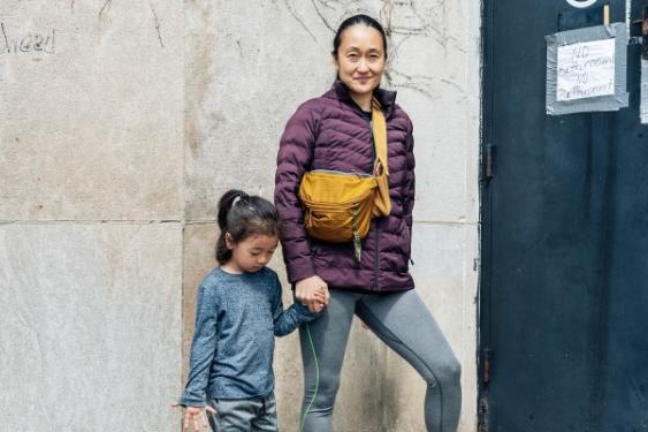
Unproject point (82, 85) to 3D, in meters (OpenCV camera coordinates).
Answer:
(-0.97, -0.53, 4.21)

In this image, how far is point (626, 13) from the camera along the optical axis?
4.26m

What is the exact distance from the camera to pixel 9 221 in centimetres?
402

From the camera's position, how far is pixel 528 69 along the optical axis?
4.65m

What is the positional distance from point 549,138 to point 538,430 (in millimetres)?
1331

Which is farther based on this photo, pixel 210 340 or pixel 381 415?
pixel 381 415

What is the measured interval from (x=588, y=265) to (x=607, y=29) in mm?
1018

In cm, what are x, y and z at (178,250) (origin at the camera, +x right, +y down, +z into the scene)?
(-63, 15, 449)

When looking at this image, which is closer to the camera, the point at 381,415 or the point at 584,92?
the point at 584,92

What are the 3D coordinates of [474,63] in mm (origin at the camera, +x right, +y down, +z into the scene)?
(717, -722, 4838)

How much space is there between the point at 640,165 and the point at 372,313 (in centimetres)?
128

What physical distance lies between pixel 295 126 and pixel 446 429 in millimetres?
1359

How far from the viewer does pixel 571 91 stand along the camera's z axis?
445cm

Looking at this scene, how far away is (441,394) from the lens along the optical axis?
4.06 meters

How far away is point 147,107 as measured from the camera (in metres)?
4.41

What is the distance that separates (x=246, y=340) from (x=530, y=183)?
160 cm

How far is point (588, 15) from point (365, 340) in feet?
6.29

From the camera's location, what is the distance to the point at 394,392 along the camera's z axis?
5.14 meters

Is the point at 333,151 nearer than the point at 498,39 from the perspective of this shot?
Yes

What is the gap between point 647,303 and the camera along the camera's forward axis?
13.7 feet

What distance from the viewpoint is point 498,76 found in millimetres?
4799
